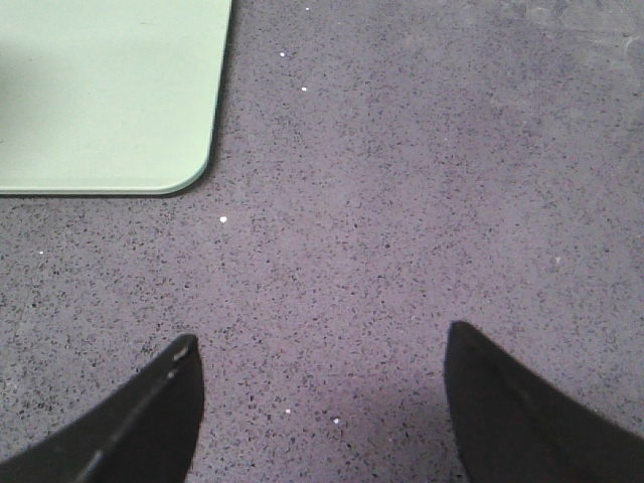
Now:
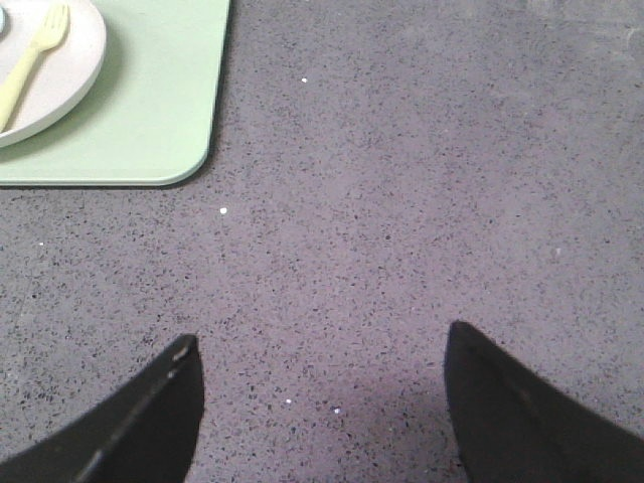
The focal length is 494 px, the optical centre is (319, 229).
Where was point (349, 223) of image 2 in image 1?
[349, 232]
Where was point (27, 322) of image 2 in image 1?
[27, 331]
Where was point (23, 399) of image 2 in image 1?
[22, 409]
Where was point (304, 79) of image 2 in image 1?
[304, 88]
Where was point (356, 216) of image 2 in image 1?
[356, 225]
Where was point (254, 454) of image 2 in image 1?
[253, 464]
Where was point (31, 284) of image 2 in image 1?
[31, 293]
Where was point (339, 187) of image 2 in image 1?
[339, 196]
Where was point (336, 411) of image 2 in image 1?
[336, 421]
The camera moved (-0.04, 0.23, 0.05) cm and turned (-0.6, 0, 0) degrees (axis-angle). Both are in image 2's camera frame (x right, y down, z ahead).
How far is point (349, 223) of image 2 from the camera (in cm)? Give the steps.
Same point in image 1: (349, 232)
Lens distortion: small
Without the rotation = (349, 232) rotated by (0.6, 0, 0) degrees = (349, 227)
Disparity in y = 227 - 223 = 4 px, too small to triangulate
Depth ≈ 34.6 cm
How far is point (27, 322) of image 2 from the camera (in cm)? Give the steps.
Same point in image 1: (27, 331)
Lens distortion: small
Without the rotation = (27, 331) rotated by (0.6, 0, 0) degrees = (28, 326)
Disparity in y = 326 - 322 = 4 px, too small to triangulate
Depth ≈ 31.0 cm
